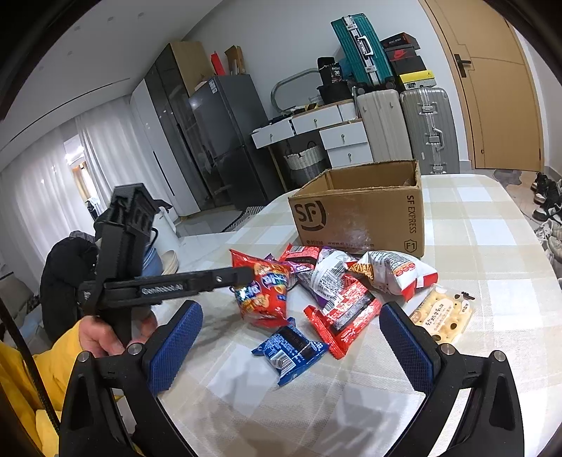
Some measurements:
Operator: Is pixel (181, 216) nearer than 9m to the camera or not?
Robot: Yes.
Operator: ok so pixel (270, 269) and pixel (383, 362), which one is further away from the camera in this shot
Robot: Looks like pixel (270, 269).
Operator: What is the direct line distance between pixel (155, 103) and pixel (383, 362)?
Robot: Estimated: 3.854m.
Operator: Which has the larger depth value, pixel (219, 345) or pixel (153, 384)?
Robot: Farther: pixel (219, 345)
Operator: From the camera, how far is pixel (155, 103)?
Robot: Roughly 2.324m from the viewpoint.
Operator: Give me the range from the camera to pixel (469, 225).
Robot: 0.294m.
